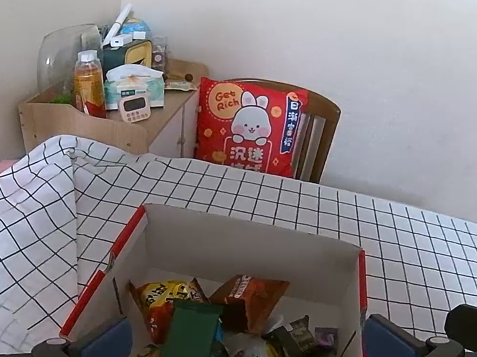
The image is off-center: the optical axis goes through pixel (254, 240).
Output the position of the brown packet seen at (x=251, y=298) relative to the camera: x, y, z in centimetres, axes x right, y down, z forward.
0.3, 7.3, 38.8
